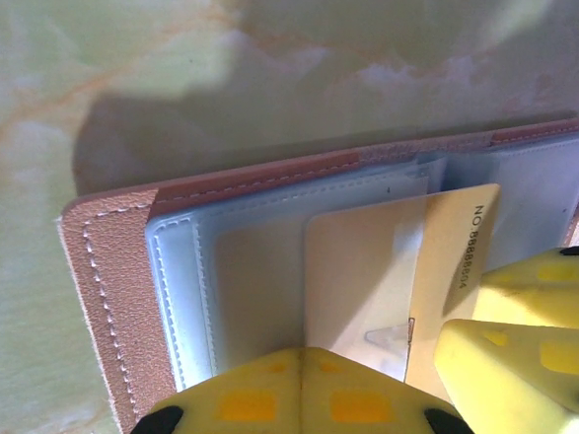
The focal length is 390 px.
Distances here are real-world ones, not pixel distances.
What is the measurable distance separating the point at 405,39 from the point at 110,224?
7.0cm

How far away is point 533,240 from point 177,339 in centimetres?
11.3

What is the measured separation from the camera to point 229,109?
71 mm

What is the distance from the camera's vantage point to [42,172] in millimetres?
61

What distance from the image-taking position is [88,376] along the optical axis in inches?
3.09

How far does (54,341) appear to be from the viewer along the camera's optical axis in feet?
0.237

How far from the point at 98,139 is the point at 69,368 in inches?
1.81

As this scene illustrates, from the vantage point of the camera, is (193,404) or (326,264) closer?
(193,404)

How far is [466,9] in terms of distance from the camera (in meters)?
0.087

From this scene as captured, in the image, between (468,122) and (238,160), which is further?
(468,122)

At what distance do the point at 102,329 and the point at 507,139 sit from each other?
0.110 m

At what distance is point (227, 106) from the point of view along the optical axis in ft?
0.232

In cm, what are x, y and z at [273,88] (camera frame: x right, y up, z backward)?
(-0.3, 2.4, -7.4)

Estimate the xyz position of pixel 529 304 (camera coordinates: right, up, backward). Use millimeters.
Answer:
(66, -24, -105)

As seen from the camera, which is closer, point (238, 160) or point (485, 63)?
point (238, 160)

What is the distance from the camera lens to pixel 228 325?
80mm

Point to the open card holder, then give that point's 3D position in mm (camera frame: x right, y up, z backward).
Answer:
[114,283], at (-31, -12, -70)

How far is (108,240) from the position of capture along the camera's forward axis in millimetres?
66
